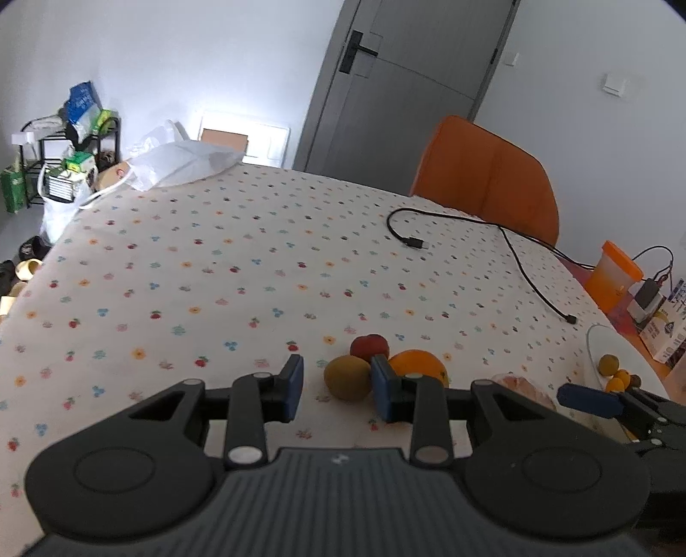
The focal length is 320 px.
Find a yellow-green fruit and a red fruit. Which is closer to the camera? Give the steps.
Yellow-green fruit: pixel (346, 374), depth ≈ 16.4 cm
Red fruit: pixel (365, 347), depth ≈ 18.4 cm
Compare the depths: 16.4 < 18.4
Closer to the camera: yellow-green fruit
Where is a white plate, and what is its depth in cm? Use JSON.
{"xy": [603, 341], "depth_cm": 27.7}
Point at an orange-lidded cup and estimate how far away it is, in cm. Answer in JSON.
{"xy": [606, 277], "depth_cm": 42.2}
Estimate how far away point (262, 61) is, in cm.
123.2
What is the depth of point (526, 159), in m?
0.725
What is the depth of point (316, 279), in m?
0.254
